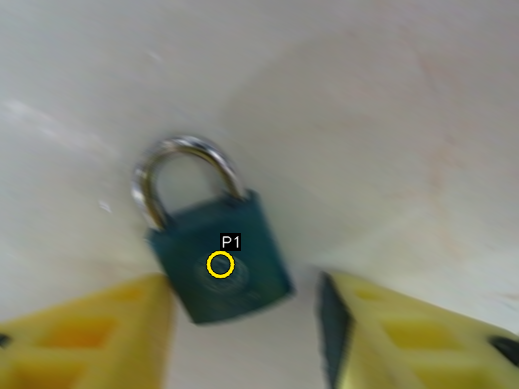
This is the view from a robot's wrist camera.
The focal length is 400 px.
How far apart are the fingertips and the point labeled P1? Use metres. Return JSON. {"result_m": 0.014}
